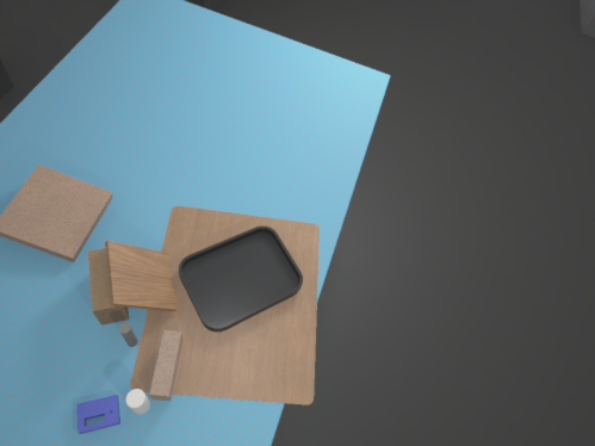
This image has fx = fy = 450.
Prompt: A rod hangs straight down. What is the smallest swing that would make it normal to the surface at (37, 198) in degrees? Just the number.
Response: 9

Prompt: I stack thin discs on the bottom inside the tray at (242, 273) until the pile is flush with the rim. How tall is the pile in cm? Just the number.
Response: 1.8

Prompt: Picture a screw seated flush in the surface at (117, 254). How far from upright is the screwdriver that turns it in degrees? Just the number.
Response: 42

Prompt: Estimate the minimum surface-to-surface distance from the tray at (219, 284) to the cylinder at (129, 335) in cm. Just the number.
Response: 12.1

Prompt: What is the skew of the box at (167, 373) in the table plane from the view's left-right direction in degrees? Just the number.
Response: 86

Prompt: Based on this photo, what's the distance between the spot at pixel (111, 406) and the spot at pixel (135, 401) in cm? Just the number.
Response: 7.5

